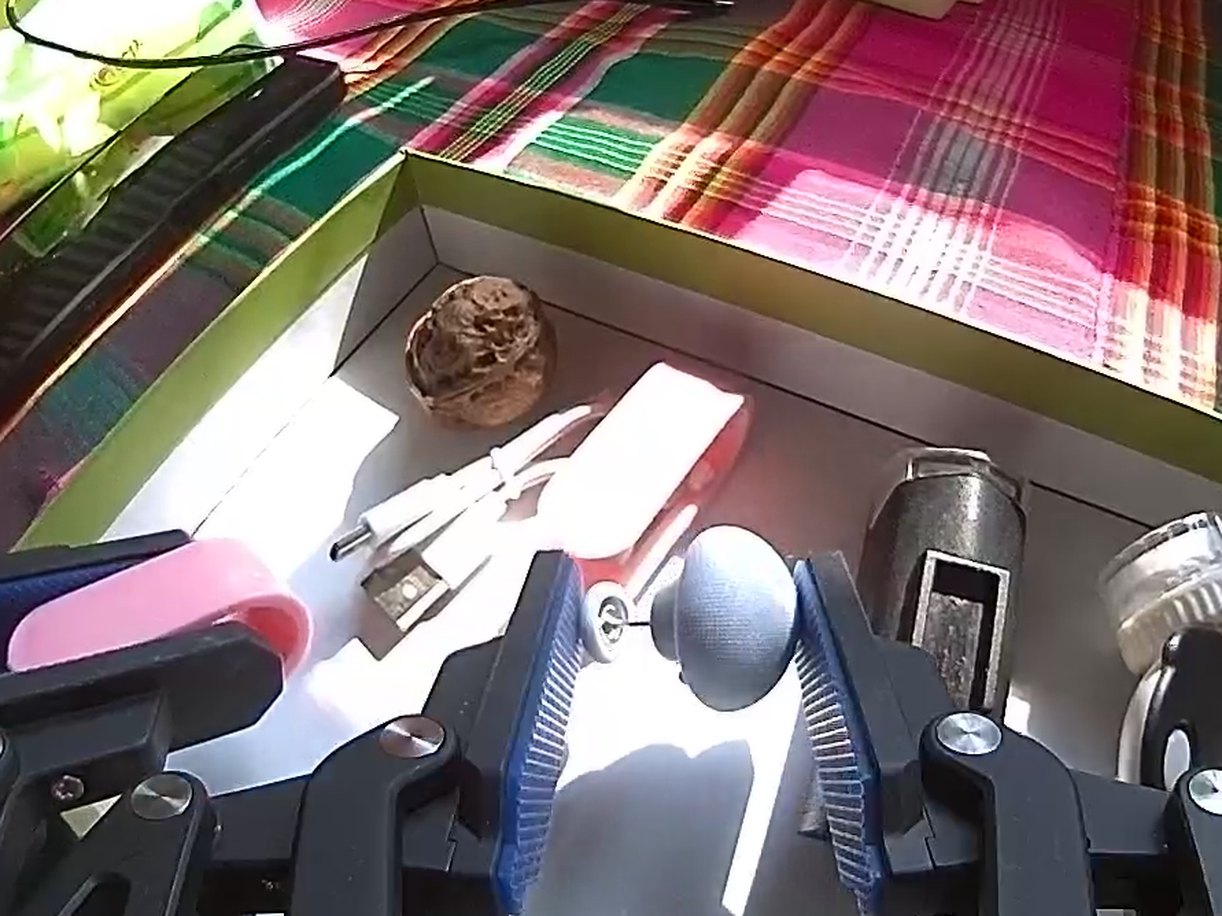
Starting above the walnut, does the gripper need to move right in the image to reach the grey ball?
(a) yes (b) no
a
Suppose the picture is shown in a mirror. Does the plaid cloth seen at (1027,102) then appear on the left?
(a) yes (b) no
a
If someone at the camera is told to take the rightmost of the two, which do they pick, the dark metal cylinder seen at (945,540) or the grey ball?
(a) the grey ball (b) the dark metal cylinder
b
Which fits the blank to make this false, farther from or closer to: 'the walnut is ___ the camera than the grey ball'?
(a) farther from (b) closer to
b
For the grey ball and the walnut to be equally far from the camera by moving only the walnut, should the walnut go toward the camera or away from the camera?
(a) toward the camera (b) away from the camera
a
